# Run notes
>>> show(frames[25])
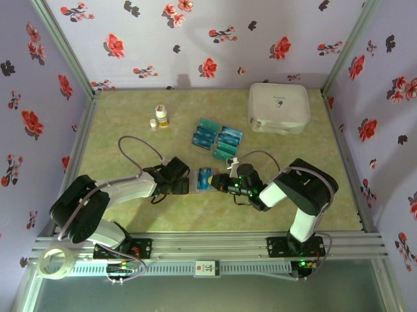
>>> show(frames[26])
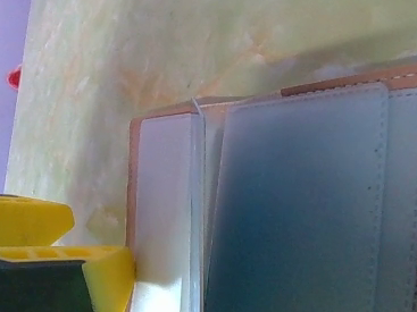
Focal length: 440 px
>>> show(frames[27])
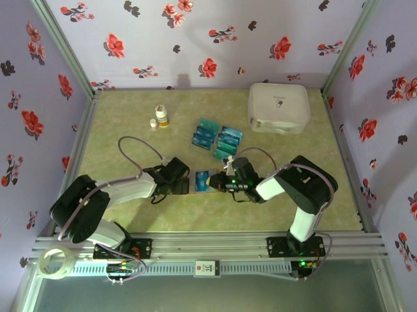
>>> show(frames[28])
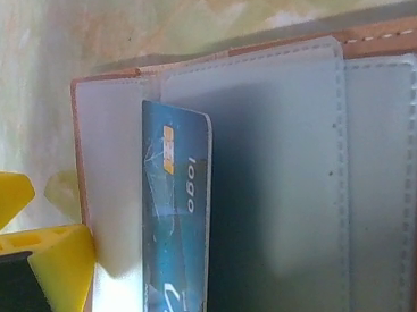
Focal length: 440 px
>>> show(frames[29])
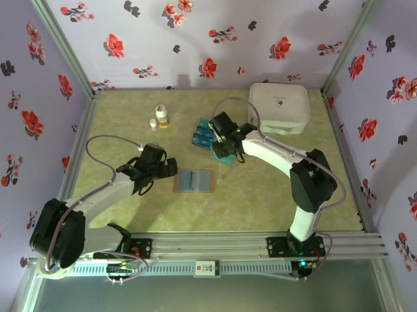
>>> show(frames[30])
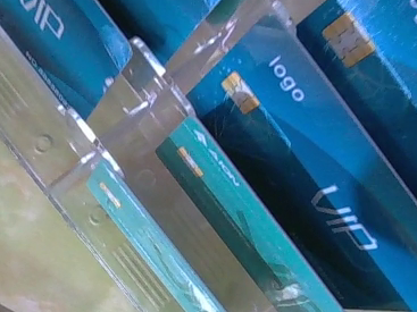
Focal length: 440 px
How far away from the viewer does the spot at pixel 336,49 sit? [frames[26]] 117mm.
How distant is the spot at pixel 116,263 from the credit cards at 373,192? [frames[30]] 113mm.
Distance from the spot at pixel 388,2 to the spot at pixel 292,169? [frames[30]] 47mm.
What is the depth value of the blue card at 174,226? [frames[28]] 106mm.
